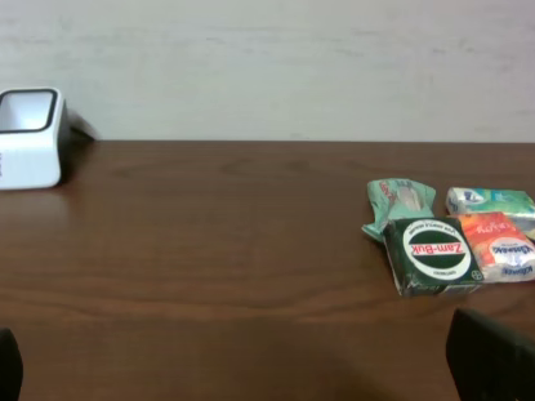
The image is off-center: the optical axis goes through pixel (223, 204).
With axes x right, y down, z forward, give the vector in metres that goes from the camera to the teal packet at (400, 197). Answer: (0.177, -0.007, 0.417)
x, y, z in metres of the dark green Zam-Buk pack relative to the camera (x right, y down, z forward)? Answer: (0.170, 0.050, 0.335)
